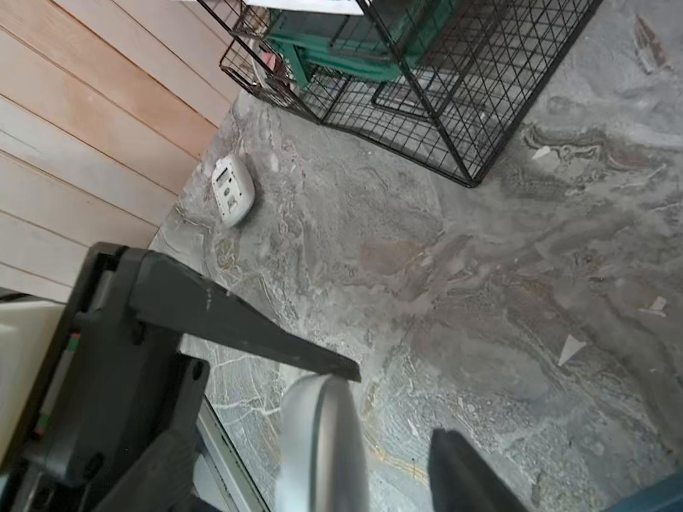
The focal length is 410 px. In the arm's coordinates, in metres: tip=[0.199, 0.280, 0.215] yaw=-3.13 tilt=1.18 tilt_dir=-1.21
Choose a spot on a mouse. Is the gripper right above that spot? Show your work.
Mouse: at (322, 478)
Going straight down, the gripper lands at: (328, 453)
Offset right in the image: about -0.002 m
Offset up in the image: about -0.004 m
Image right, in the arm's axes = (cos(yaw), sin(yaw)) = (cos(-3.13), sin(-3.13)) = (-1.000, -0.012)
Image up, in the arm's axes = (-sin(yaw), cos(yaw)) = (0.012, -1.000)
Move = offset right * image right + offset up * image up = -0.002 * (-1.000, -0.012) + (-0.004) * (0.012, -1.000) = (0.002, 0.004) m
Goal = tip + move = (0.199, 0.280) + (0.002, 0.004) = (0.201, 0.284) m
Length of the move = sqrt(0.002^2 + 0.004^2) = 0.004 m
Lined up (within 0.02 m)? 0.004 < 0.02, so yes
